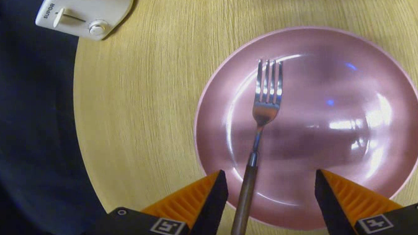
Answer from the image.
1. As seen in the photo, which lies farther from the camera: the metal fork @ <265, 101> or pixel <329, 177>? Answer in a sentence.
Checking the metal fork @ <265, 101> against pixel <329, 177>, the farther from the camera turns out to be the metal fork @ <265, 101>.
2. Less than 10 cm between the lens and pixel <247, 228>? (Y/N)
N
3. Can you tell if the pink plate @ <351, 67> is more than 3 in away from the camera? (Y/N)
Y
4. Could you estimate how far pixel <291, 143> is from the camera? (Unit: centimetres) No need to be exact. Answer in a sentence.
Pixel <291, 143> lies at roughly 18 cm from the camera.
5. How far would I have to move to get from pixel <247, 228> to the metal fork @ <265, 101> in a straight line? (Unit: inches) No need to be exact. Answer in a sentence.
Measured in 3D, the distance from pixel <247, 228> to the metal fork @ <265, 101> is 7 in.
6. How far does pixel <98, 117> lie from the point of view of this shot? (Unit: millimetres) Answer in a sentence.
The distance between the lens and pixel <98, 117> is 350 mm.
